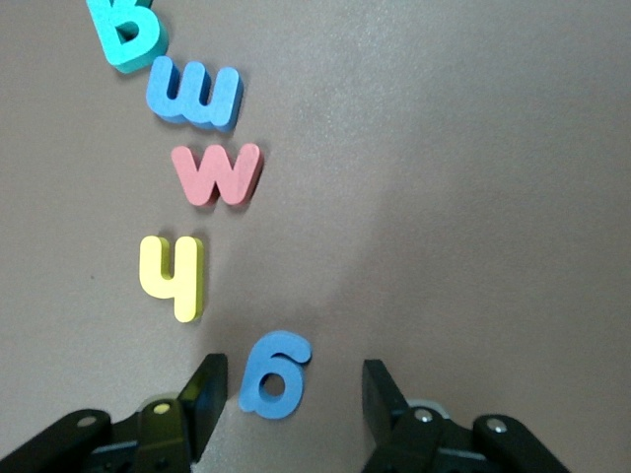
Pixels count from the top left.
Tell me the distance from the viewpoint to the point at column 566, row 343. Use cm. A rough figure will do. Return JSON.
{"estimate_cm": 15}

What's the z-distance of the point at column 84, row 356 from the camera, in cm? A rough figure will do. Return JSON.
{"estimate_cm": 16}

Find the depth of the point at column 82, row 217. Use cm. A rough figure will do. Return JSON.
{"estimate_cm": 16}

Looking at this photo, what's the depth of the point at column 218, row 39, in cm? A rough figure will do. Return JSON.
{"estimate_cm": 16}

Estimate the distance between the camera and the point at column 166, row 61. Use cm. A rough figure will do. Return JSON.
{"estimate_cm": 15}

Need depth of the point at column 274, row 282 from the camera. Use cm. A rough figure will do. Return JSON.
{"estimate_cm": 15}

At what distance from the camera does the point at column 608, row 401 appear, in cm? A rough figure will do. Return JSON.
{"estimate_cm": 14}

